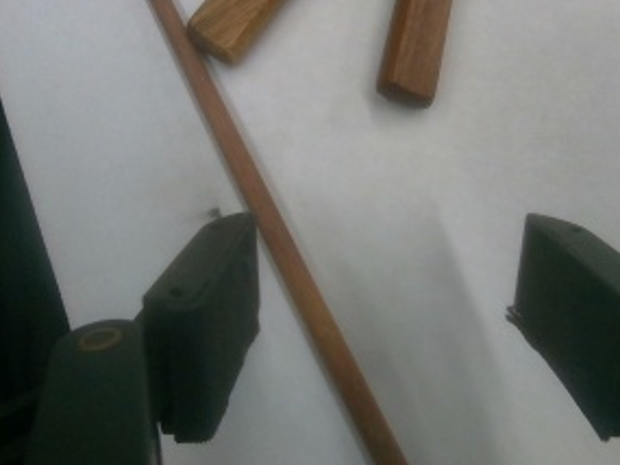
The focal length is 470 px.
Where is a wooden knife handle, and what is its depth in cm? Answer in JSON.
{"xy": [412, 64], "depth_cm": 12.6}
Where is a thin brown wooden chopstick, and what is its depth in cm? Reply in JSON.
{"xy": [381, 446], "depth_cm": 12.3}
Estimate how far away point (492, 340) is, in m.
0.13
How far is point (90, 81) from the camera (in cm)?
13.3
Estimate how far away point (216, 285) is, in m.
0.07
